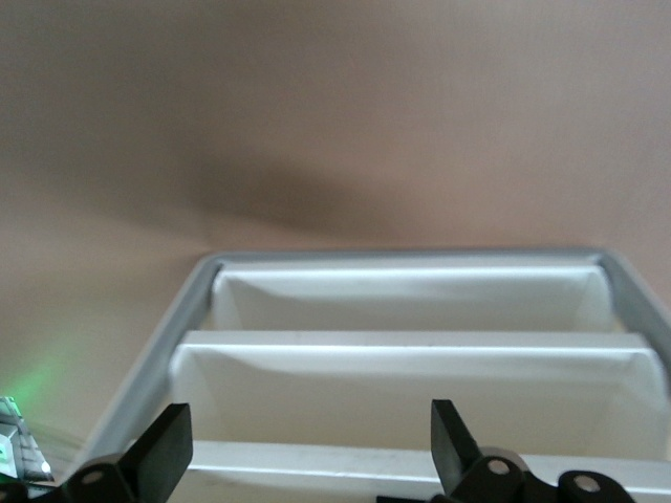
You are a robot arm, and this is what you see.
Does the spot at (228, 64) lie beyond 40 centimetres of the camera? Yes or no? no
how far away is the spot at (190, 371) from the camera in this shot 23.3 centimetres
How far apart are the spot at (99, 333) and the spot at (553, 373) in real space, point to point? 37.3 centimetres
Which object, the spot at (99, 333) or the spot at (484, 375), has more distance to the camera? the spot at (99, 333)
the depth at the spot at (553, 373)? 21.5 centimetres
